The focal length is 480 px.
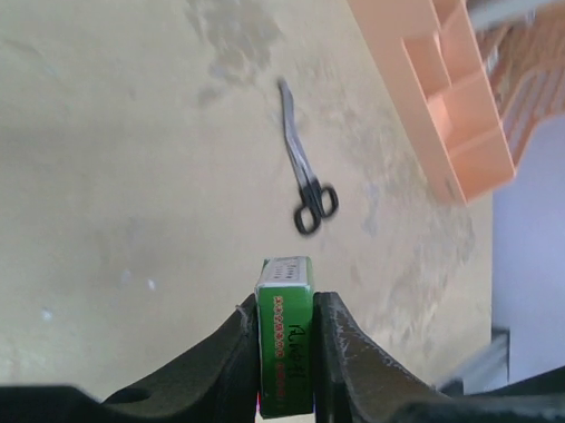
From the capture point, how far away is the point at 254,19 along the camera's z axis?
16.31 inches

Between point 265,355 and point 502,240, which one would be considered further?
point 502,240

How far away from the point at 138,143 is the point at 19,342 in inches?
5.81

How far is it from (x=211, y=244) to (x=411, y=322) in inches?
13.41

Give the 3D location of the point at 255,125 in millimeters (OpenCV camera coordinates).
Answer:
(-22, -74, 420)

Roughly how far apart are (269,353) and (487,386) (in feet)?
2.627

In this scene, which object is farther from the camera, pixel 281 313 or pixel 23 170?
pixel 23 170

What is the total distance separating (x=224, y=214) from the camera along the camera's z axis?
0.400 metres

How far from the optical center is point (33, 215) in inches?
11.87

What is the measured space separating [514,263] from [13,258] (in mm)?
775

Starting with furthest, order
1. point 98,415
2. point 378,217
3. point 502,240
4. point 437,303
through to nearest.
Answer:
point 502,240 > point 437,303 > point 378,217 > point 98,415

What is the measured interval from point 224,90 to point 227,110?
0.016 metres

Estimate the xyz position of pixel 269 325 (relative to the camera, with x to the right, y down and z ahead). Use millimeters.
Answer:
(-3, 29, 122)

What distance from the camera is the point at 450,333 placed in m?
0.694

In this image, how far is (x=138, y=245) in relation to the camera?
349 mm

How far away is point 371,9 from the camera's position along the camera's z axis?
19.29 inches

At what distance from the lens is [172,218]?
1.202ft

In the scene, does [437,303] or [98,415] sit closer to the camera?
[98,415]

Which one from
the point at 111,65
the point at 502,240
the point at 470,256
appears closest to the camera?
the point at 111,65

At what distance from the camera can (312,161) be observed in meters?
0.470

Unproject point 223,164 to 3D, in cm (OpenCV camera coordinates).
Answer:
(-4.7, -3.8, 39.7)

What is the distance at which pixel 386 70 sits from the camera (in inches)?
21.12

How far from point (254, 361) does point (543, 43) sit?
0.788 m
